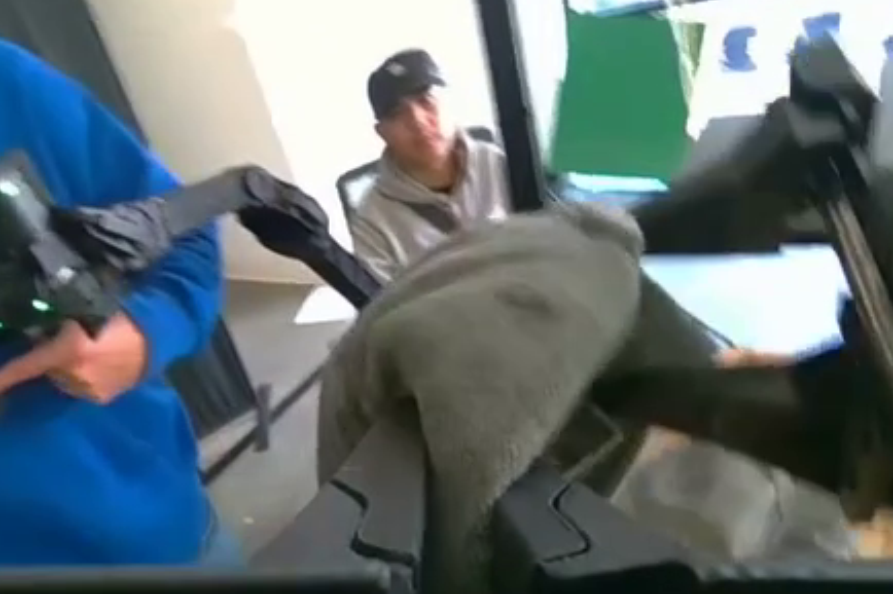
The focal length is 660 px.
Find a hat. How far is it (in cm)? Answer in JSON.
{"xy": [406, 75], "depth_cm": 130.0}
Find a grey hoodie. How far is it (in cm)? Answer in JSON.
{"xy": [396, 227], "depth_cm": 153.2}
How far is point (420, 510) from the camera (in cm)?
6.7
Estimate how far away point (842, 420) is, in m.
0.184
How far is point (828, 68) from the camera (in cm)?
22.7
